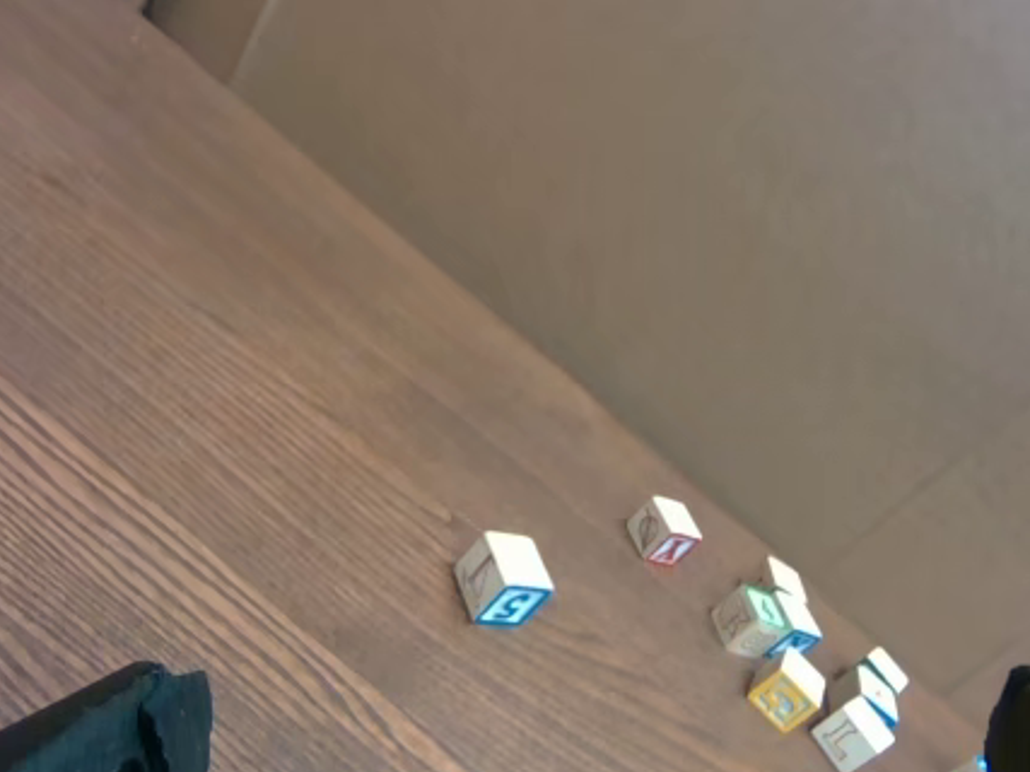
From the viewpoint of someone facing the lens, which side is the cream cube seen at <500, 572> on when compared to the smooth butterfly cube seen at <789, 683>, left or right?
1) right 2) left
1) right
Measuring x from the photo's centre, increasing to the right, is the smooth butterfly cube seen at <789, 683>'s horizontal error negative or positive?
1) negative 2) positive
2) positive
